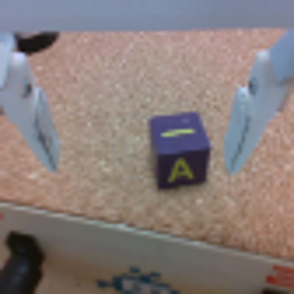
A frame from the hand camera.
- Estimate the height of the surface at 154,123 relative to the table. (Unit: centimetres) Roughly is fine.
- 4 centimetres
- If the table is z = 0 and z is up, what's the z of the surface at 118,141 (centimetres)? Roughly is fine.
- 0 centimetres
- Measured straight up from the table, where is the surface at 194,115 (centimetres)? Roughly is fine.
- 4 centimetres
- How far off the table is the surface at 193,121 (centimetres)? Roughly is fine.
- 4 centimetres
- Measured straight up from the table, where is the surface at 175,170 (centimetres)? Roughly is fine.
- 2 centimetres
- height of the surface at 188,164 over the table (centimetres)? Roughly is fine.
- 2 centimetres
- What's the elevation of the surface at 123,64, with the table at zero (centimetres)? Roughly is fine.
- 0 centimetres
